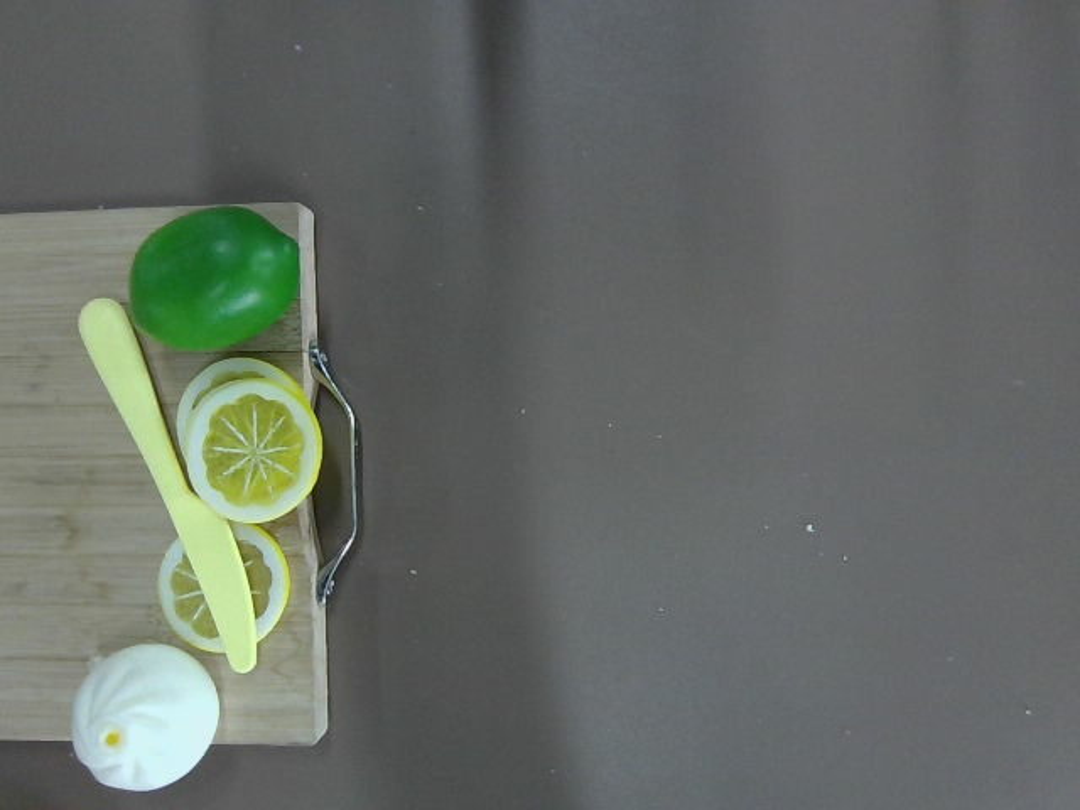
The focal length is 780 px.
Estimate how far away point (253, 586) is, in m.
0.34
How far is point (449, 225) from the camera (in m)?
0.35
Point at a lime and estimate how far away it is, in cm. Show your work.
Location: (215, 275)
Opposite edges: (214, 208), (214, 351)
Size in pixels = 351 - 208 = 143 px
Physical size: about 5.6 cm
Depth = focal length * physical size / size in pixels = 780 * 5.6 / 143 = 30.5 cm
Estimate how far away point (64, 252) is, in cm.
34.6
